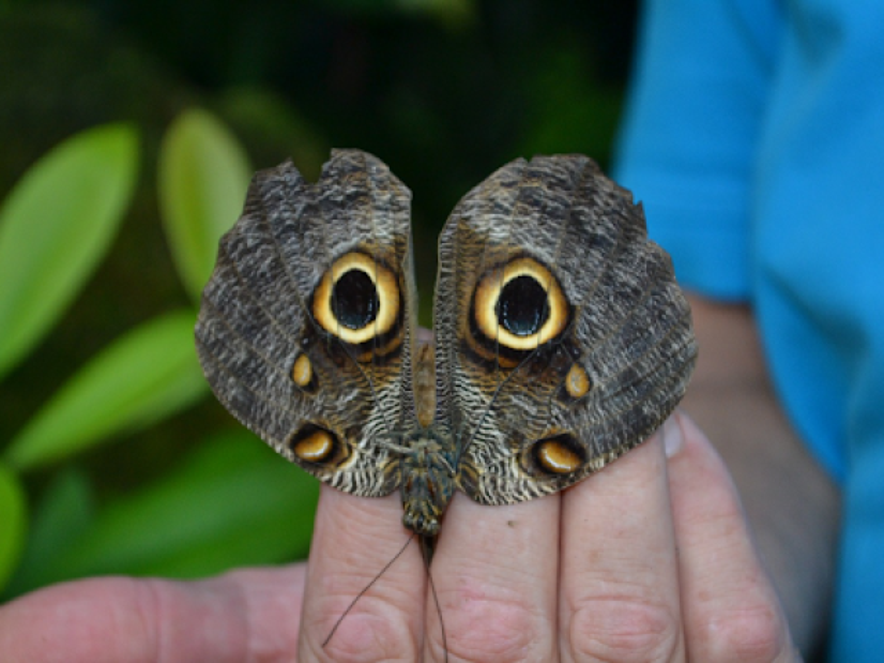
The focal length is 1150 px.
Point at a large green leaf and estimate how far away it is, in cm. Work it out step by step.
Location: (203, 517)
Edges: (49, 569), (316, 484)
Apparent size = sqrt((316 - 49)^2 + (569 - 484)^2) = 280 px
Physical size: about 6.3 cm
Depth = focal length * physical size / apparent size = 1150 * 6.3 / 280 = 25.9 cm
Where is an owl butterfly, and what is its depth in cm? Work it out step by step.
Location: (499, 333)
Edges: (196, 325), (694, 341)
Apparent size = sqrt((694 - 196)^2 + (341 - 325)^2) = 498 px
Physical size: about 7.9 cm
Depth = focal length * physical size / apparent size = 1150 * 7.9 / 498 = 18.2 cm
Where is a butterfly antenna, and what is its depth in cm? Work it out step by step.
Location: (365, 590)
Edges: (322, 647), (413, 535)
Apparent size = sqrt((413 - 322)^2 + (647 - 535)^2) = 144 px
Physical size: about 2.4 cm
Depth = focal length * physical size / apparent size = 1150 * 2.4 / 144 = 19.2 cm
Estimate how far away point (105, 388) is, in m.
0.252
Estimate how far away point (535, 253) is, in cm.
18.0
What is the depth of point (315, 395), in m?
0.184
